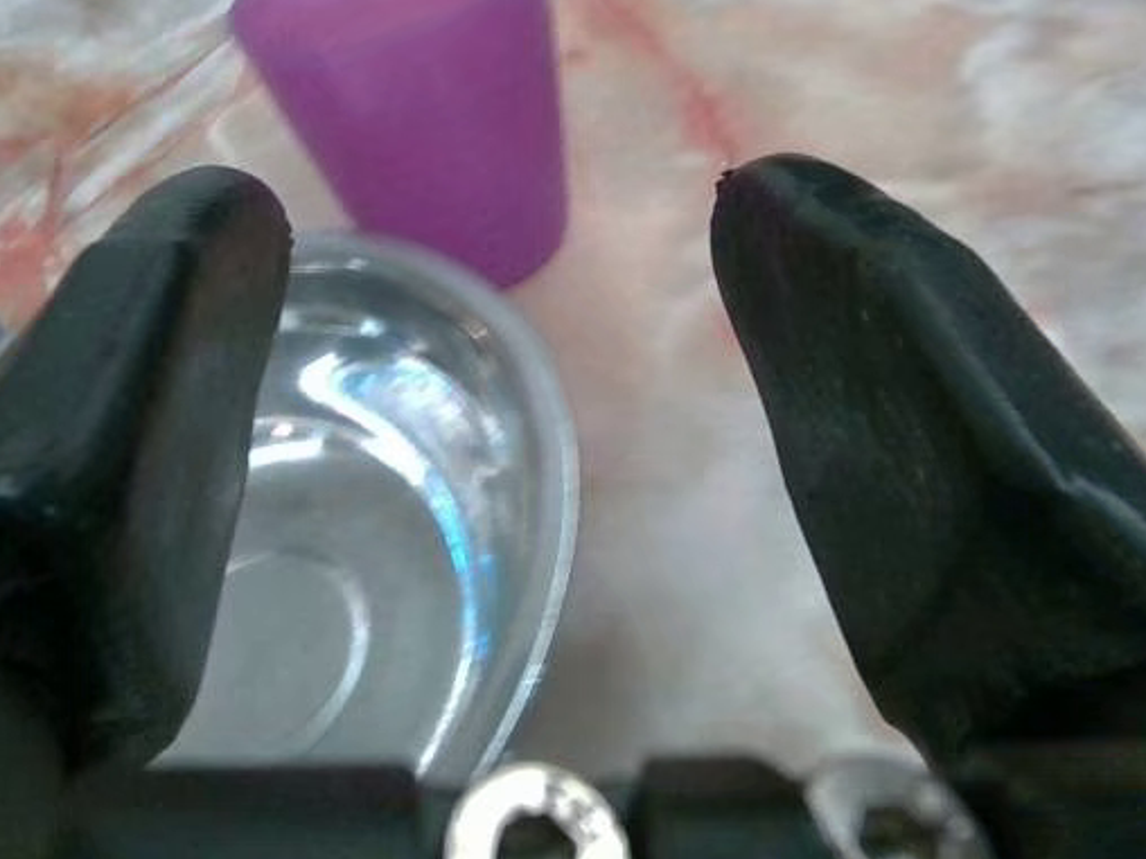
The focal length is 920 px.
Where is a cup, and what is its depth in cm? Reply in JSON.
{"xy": [422, 50], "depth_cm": 17.5}
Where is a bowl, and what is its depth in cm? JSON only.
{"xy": [377, 548], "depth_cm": 16.7}
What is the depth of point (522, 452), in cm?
16.3
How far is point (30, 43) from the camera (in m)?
0.48
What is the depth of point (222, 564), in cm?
7.6
